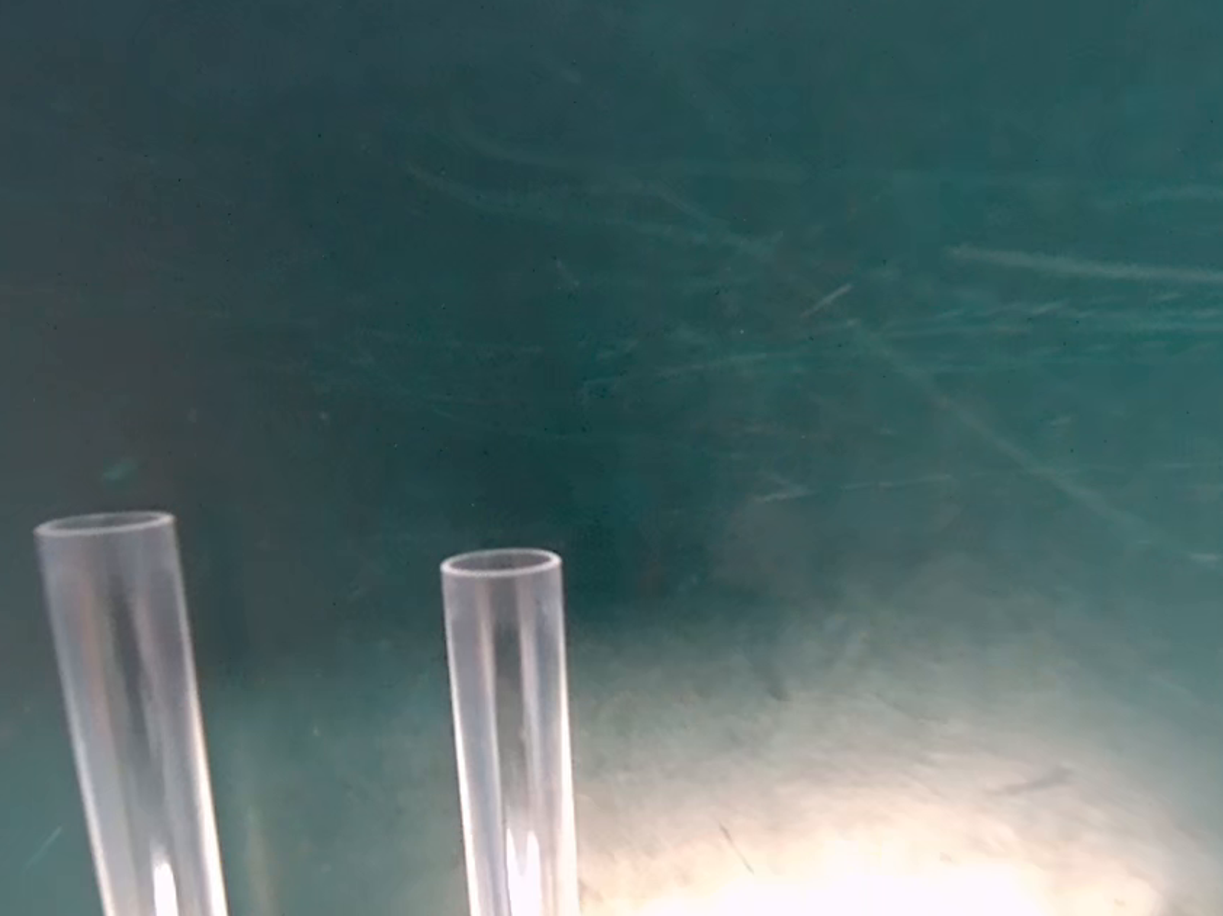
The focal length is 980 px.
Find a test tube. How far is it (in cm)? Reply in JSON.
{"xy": [114, 584], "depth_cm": 13.1}
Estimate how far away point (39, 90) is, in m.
0.117
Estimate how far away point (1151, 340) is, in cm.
12.7
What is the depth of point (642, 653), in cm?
13.6
